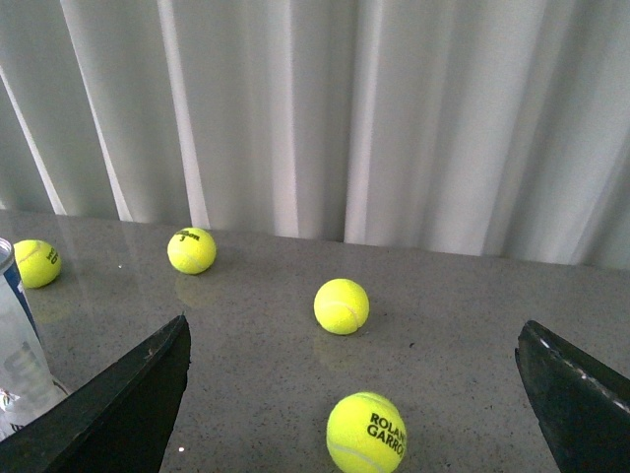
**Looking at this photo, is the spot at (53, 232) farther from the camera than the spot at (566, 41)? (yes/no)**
yes

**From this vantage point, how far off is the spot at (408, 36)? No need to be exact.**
20 inches

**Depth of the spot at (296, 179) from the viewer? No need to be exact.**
25 inches

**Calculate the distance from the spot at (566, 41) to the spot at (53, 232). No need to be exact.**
33 inches

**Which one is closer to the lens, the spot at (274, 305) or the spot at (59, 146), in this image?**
the spot at (274, 305)

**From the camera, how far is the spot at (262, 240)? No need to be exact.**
27 inches

